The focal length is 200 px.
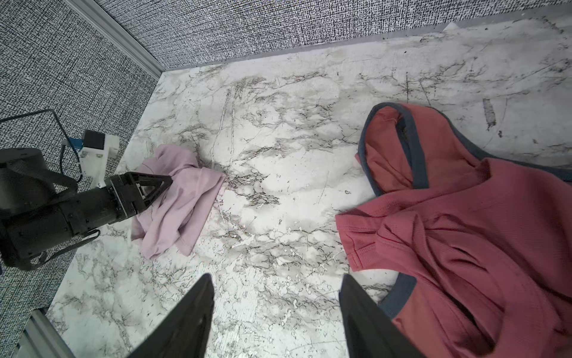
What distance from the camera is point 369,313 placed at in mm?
68

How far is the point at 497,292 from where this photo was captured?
168 millimetres

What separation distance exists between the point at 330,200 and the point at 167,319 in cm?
27.0

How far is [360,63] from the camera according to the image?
37.1cm

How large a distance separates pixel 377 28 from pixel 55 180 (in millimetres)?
572

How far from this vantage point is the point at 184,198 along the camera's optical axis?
1.271ft

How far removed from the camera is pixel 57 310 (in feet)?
1.587

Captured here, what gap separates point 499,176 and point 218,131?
45.4 centimetres

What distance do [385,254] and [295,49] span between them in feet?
1.402

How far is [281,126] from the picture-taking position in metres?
0.396

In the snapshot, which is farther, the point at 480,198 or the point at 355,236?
the point at 355,236

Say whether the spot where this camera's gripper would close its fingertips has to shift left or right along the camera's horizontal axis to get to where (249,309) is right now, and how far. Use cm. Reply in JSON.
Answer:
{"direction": "left", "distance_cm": 4.2}

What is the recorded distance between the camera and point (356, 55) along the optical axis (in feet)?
1.249

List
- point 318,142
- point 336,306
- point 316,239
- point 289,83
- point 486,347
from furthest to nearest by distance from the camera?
point 289,83 > point 318,142 > point 316,239 > point 336,306 > point 486,347

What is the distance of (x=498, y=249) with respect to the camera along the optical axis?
172 mm

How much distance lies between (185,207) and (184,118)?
10.34 inches

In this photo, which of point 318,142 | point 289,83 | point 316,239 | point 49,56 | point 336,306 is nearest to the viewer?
point 336,306

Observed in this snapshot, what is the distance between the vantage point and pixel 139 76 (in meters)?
0.683

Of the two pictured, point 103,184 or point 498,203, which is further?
point 103,184

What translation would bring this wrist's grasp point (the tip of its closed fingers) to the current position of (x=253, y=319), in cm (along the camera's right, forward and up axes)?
(-3.6, 20.4, -15.6)

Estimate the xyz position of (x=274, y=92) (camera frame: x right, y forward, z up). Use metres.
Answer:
(-0.007, 0.436, 0.162)

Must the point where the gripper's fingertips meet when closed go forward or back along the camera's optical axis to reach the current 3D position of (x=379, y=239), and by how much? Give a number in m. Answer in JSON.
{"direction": "forward", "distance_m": 0.129}

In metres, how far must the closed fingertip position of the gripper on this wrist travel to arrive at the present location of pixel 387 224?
0.174

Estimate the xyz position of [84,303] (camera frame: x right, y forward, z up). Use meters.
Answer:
(-0.438, 0.454, -0.281)

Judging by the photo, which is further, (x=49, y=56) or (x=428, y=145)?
(x=49, y=56)

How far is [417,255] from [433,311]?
5.2 centimetres

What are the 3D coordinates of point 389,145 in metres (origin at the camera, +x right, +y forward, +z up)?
(0.158, 0.283, 0.035)
